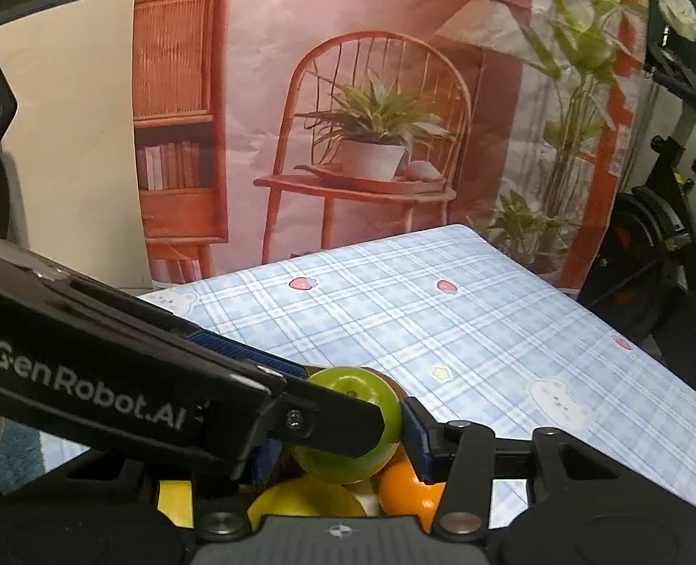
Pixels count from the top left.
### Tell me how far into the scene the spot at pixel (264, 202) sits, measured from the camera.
94.1 centimetres

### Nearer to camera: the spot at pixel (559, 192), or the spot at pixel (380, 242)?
the spot at pixel (380, 242)

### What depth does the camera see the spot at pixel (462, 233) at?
63.7 centimetres

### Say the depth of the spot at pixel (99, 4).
79.1 centimetres

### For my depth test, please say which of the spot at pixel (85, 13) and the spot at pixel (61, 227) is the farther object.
the spot at pixel (61, 227)

